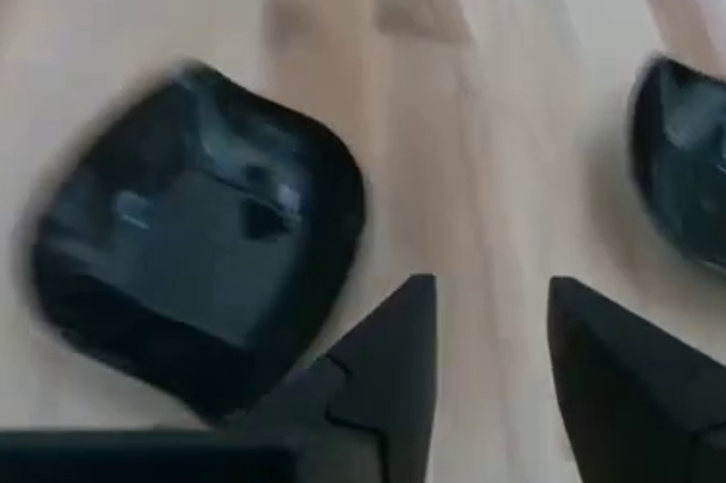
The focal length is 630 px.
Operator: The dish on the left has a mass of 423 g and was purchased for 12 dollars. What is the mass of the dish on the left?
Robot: The dish on the left has a mass of 423 g.
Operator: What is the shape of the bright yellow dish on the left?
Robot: The dish is black, not yellow; it is squarish with rounded sides.
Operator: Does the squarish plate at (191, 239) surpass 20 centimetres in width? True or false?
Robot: False
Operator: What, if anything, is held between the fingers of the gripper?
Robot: The gripper is holding nothing between its fingers.
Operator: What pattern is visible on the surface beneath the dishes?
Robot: Streaked wood grain
